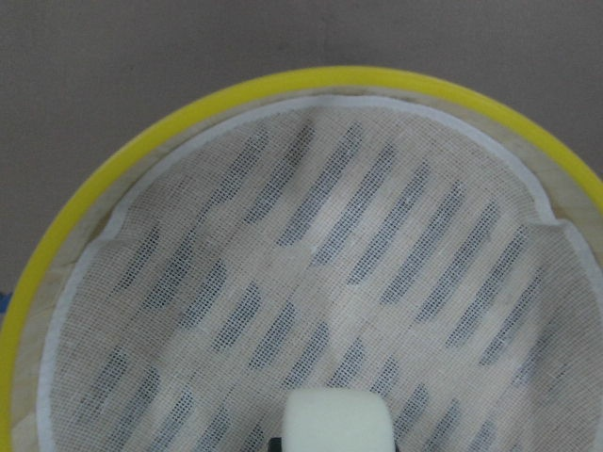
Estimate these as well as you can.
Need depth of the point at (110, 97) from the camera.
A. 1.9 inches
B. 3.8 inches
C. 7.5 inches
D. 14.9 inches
C
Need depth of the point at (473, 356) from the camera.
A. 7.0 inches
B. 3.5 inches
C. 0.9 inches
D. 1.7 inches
A
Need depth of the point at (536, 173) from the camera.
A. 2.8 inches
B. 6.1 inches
B
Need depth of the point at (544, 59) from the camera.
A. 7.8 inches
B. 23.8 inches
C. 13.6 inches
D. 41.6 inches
A
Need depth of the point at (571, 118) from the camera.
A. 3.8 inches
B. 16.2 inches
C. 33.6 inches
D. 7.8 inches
D
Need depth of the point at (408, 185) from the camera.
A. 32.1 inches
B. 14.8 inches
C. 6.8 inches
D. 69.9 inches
C
